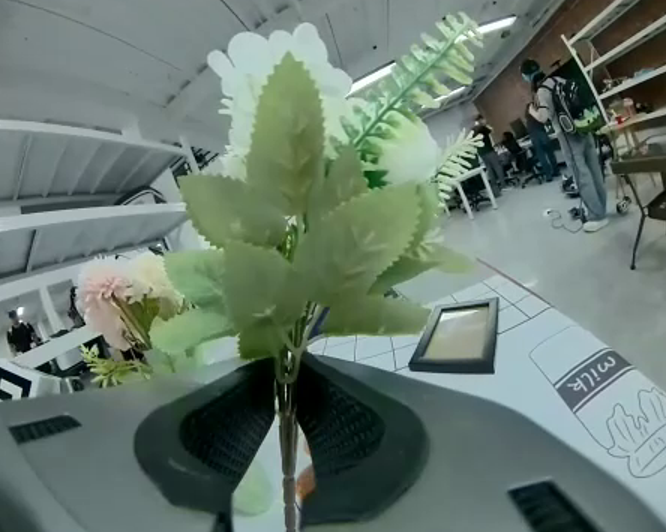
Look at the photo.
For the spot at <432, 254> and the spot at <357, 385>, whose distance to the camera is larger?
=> the spot at <432, 254>
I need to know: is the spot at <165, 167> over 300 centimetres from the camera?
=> nope
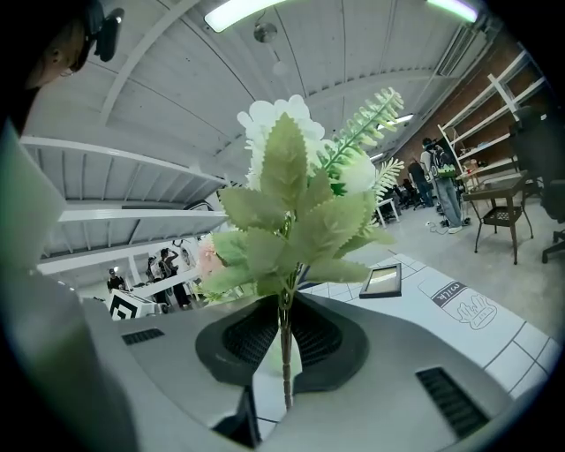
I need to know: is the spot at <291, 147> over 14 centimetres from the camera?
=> nope
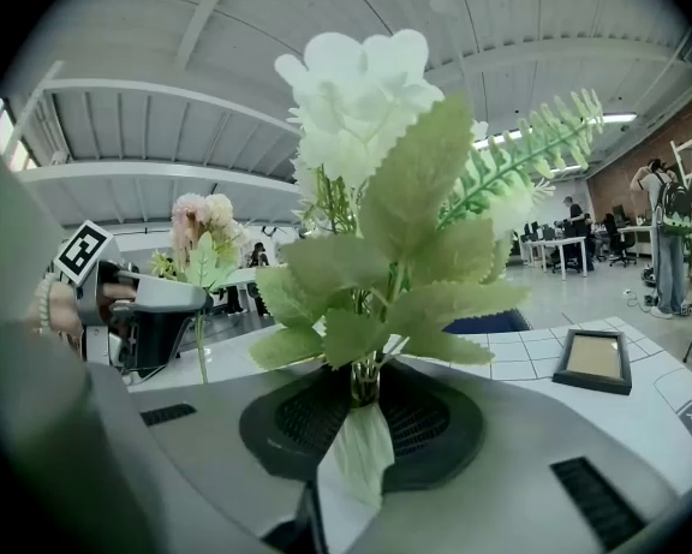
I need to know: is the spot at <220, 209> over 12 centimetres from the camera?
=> yep
